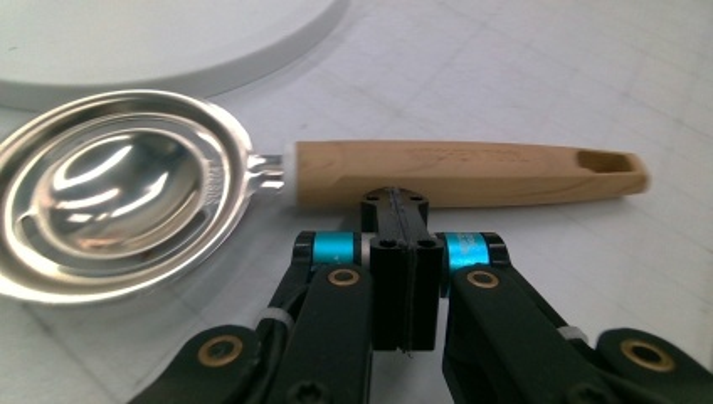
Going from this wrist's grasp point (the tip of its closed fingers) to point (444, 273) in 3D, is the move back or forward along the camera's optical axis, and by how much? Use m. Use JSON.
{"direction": "back", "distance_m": 0.041}

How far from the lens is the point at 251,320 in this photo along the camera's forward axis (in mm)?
97

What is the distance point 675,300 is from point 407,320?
0.319ft

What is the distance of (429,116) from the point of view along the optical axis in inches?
5.60

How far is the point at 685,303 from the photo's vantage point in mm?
111

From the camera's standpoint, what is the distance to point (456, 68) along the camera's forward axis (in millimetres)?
159

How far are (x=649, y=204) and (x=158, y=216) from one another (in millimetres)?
165

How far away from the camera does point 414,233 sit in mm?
74

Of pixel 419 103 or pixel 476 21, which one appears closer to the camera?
pixel 419 103

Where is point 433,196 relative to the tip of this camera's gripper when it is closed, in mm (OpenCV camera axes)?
(11, -8, -9)

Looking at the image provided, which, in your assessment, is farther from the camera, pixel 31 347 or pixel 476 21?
pixel 476 21

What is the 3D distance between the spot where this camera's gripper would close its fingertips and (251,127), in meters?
0.06

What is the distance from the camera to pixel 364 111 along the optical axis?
0.461 ft

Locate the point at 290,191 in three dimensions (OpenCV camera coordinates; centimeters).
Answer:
(-1.9, -0.3, 10.9)

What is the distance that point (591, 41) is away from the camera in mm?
179

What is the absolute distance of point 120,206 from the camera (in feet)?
0.35

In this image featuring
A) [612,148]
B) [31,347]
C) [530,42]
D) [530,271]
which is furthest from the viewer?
[530,42]

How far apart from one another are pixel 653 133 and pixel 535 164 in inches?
2.99

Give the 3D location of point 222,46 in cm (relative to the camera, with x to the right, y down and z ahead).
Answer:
(-4.9, -5.8, 13.6)

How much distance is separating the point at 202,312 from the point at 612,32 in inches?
8.91

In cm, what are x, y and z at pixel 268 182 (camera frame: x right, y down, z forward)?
(-2.7, -0.6, 11.5)

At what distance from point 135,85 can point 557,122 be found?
159 millimetres

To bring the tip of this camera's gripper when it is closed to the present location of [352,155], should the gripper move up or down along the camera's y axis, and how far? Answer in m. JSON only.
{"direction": "up", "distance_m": 0.019}

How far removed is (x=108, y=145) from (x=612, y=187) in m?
0.17

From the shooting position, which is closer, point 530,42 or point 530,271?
point 530,271

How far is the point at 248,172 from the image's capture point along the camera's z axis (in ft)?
0.37

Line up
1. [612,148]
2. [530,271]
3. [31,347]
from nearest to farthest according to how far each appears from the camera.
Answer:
1. [31,347]
2. [530,271]
3. [612,148]
